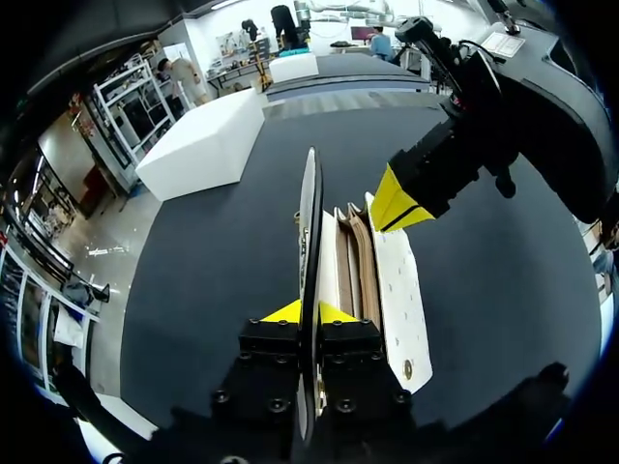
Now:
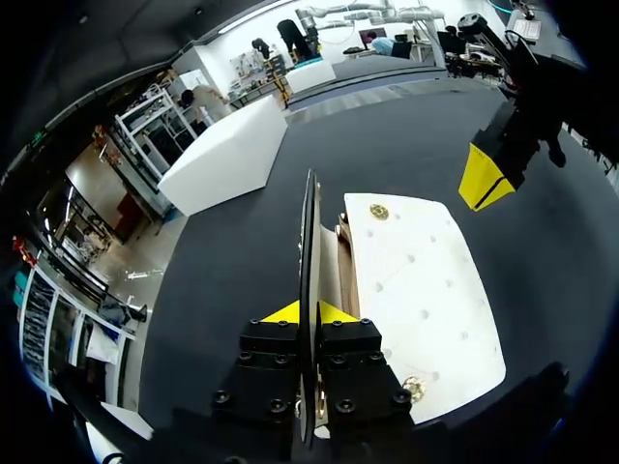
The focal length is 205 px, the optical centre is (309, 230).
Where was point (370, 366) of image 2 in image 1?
on the gripper
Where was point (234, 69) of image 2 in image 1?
[218, 46]
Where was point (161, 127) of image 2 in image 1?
[136, 99]
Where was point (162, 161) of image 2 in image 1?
[133, 135]
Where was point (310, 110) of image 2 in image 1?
[288, 106]
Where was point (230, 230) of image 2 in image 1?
[205, 221]
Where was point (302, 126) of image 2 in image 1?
[278, 122]
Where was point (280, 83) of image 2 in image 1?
[261, 66]
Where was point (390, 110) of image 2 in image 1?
[365, 120]
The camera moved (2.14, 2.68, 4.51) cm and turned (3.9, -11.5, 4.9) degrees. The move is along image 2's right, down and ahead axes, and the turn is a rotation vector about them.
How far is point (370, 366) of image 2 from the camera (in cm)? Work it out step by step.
Match in image 1: it moves with the camera, so can't triangulate
Depth by eye ≈ 6.2 cm
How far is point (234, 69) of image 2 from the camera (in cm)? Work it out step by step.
Match in image 1: (218, 46)
Lens distortion: too large to triangulate
Depth by eye ≈ 393.5 cm
